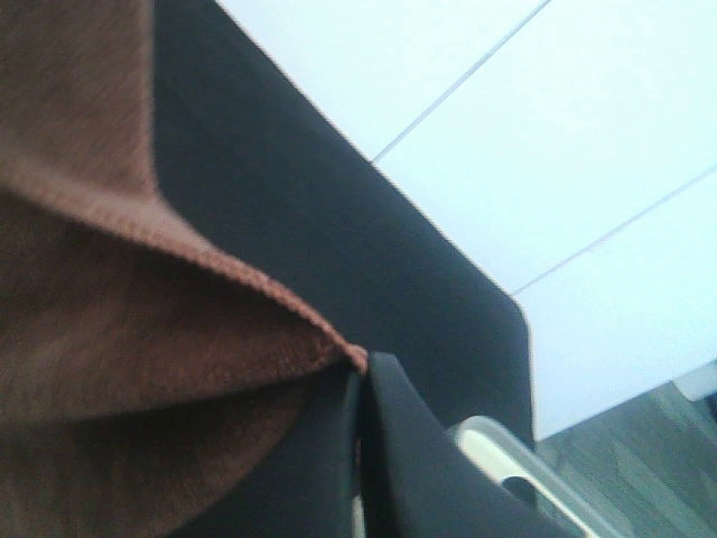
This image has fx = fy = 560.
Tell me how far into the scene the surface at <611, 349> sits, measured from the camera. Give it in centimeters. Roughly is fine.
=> 109 centimeters
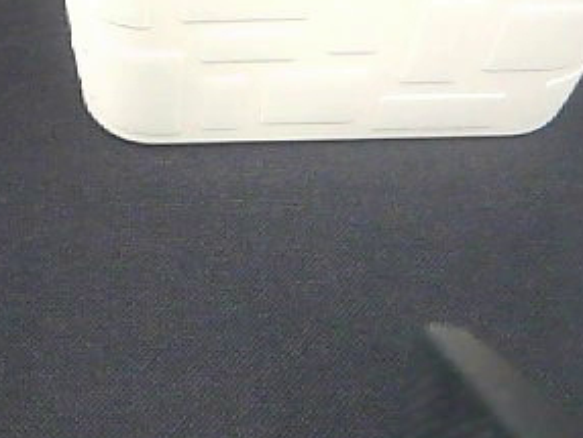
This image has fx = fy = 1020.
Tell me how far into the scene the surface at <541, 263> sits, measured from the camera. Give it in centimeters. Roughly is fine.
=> 43 centimeters
